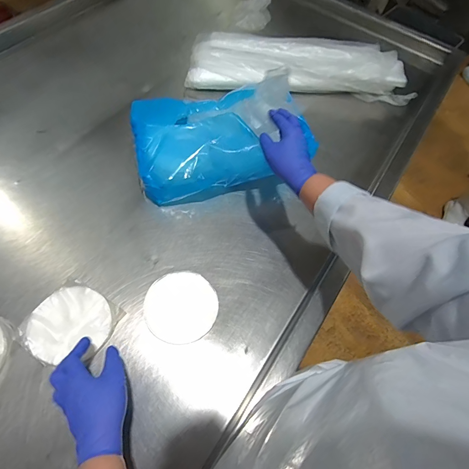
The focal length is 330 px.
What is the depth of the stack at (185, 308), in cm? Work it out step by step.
Edge pixels: (142, 308), (218, 308)
Physical size ≈ 13.0 cm
Apparent size = 218 - 142 = 76 px
Depth = focal length · physical size / apparent size = 330 · 13.0 / 76 = 56.4 cm
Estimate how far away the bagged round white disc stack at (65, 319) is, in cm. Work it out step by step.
Edge pixels: (97, 291), (41, 363)
Physical size ≈ 14.7 cm
Apparent size = √((97 - 41)² + (363 - 291)²) = 91 px
Depth = focal length · physical size / apparent size = 330 · 14.7 / 91 = 53.3 cm
